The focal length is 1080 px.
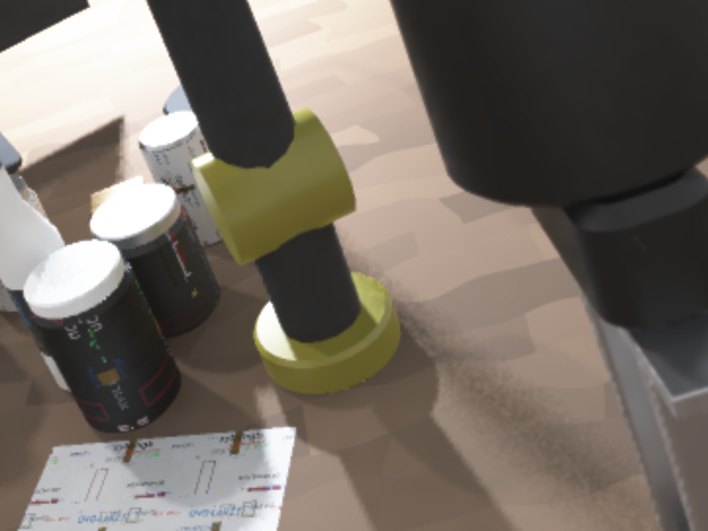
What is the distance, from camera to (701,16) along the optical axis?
23.9cm

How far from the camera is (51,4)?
4.355 feet

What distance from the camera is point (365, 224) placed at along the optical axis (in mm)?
1017

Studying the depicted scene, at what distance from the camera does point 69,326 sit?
800 millimetres

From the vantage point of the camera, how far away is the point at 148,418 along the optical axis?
86.5 centimetres

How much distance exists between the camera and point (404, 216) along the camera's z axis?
39.77 inches

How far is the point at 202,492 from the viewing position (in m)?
0.802

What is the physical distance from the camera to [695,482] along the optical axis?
0.963ft

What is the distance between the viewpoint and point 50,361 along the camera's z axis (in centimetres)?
91.8
